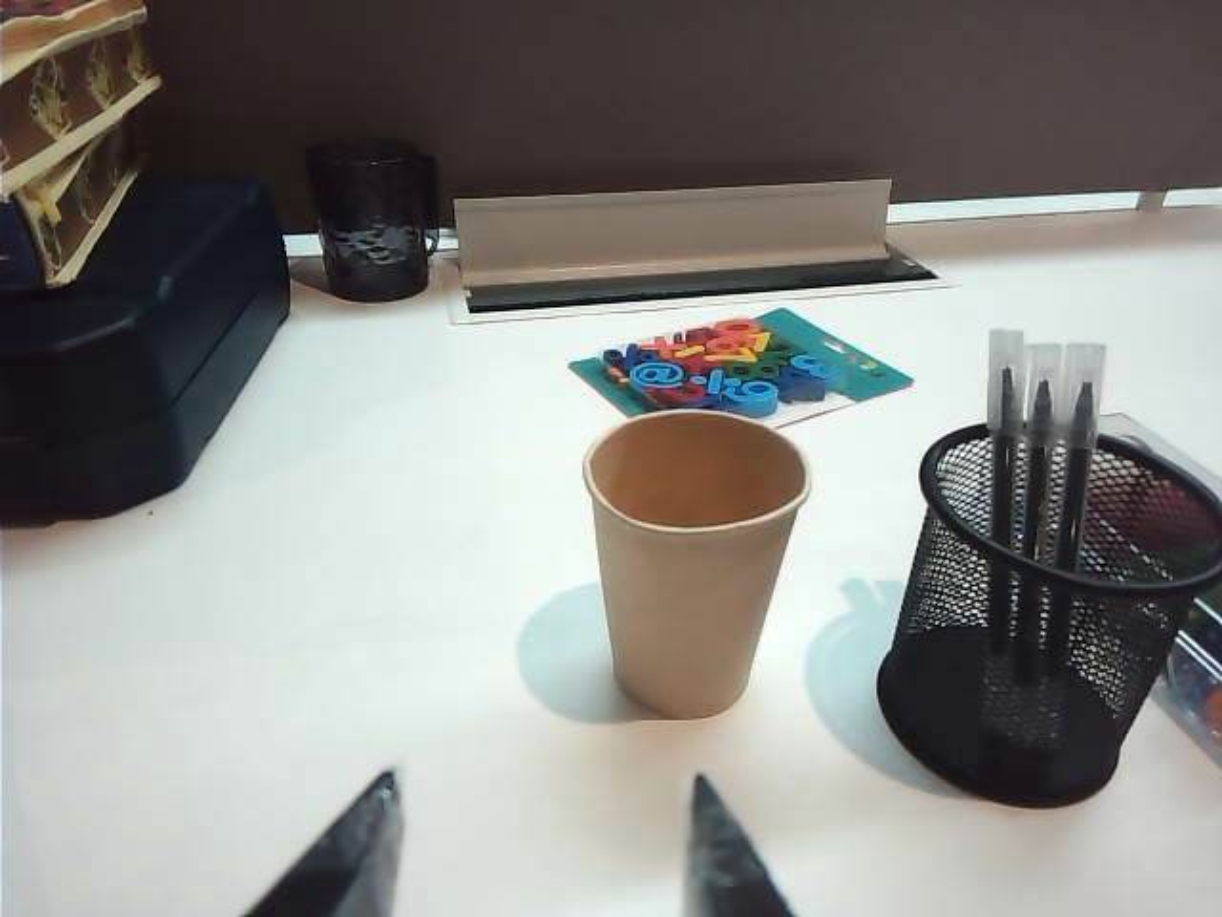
To place the pen container at x=1012, y=686 at the colourful card at x=770, y=367, the robot would have to move it horizontally to the left in the image.
In this photo, the way the paper cup at x=697, y=491 must go, left or right, to reach the pen container at x=1012, y=686 is right.
Looking at the image, the colourful card at x=770, y=367 is positioned relative to the pen container at x=1012, y=686 in this vertical direction: up.
Pushing the paper cup at x=697, y=491 to the colourful card at x=770, y=367 moves it, in depth from the camera, farther
Compared with the pen container at x=1012, y=686, the colourful card at x=770, y=367 is, in distance from the camera, farther.
